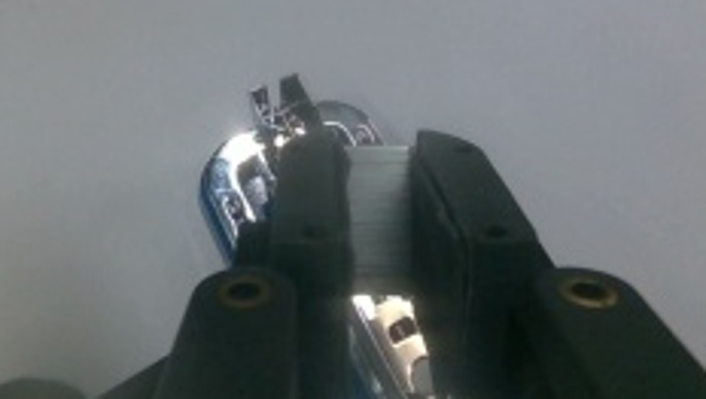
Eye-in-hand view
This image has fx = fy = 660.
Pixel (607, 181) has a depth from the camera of 21.0 centimeters.
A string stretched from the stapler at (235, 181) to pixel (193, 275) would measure 3.1 centimeters.
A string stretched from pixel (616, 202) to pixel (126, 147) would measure 15.5 centimeters.
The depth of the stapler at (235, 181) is 18.9 centimeters.
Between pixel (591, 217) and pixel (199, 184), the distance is 12.0 centimeters.
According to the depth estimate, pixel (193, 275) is 19.4 centimeters from the camera.
